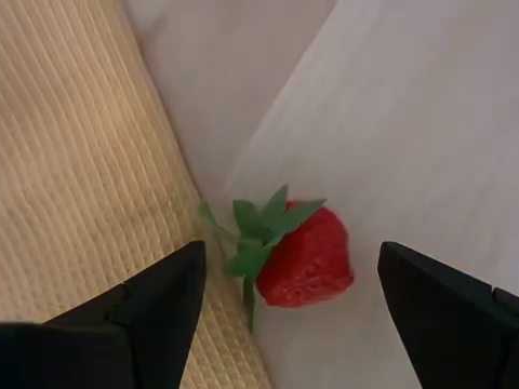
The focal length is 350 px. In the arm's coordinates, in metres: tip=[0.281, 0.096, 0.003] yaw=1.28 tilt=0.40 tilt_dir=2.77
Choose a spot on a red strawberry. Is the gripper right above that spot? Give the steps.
Red strawberry: at (306, 259)
Where the gripper would land: (285, 258)
Offset right in the picture ≈ 0.006 m
Offset up in the picture ≈ 0.000 m
Picture right, in the arm's axes = (cos(yaw), sin(yaw)) = (cos(1.28), sin(1.28)) = (0.287, 0.958)
Picture up, in the arm's axes = (-sin(yaw), cos(yaw)) = (-0.958, 0.287)
Move = offset right · picture right + offset up · picture up = 0.006 · (0.287, 0.958) + 0.000 · (-0.958, 0.287) = (0.002, 0.006) m
New position = tip + move = (0.281, 0.096) + (0.002, 0.006) = (0.283, 0.102) m
Distance to move = √(0.002² + 0.006²) = 0.006 m
Lined up (within 0.02 m)? 0.006 < 0.02, so yes
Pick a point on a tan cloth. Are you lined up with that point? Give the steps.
Tan cloth: at (23, 162)
Where the gripper would land: (285, 258)
Offset right in the picture ≈ -0.082 m
Offset up in the picture ≈ 0.031 m
Picture right, in the arm's axes = (cos(yaw), sin(yaw)) = (cos(1.28), sin(1.28)) = (0.287, 0.958)
Picture up, in the arm's axes = (-sin(yaw), cos(yaw)) = (-0.958, 0.287)
Move = offset right · picture right + offset up · picture up = -0.082 · (0.287, 0.958) + 0.031 · (-0.958, 0.287) = (-0.053, -0.070) m
New position = tip + move = (0.281, 0.096) + (-0.053, -0.070) = (0.228, 0.026) m
Distance to move = √((-0.053)² + (-0.070)²) = 0.088 m
Lined up (within 0.02 m)? 0.088 ≥ 0.02, so no
